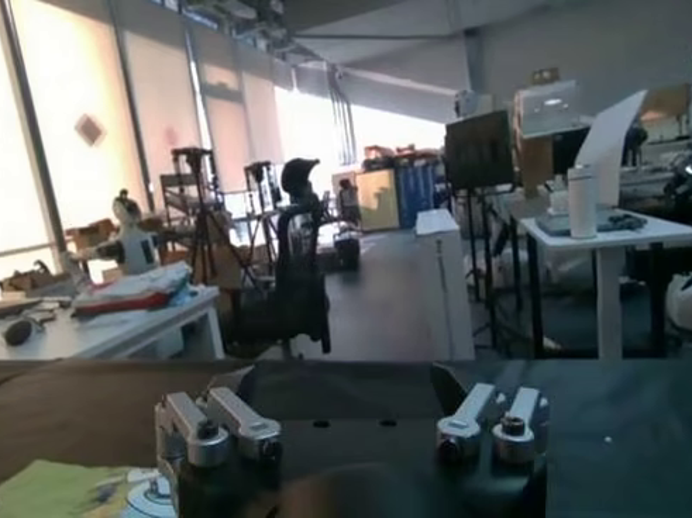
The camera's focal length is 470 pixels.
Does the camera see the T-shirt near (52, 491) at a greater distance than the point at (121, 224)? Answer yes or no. no
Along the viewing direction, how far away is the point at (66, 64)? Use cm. 423.6 cm
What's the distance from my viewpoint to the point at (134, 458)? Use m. 0.503 m
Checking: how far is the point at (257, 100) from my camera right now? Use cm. 710.6 cm
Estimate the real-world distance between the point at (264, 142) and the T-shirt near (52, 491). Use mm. 7106 mm
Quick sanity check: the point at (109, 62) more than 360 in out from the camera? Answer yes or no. no
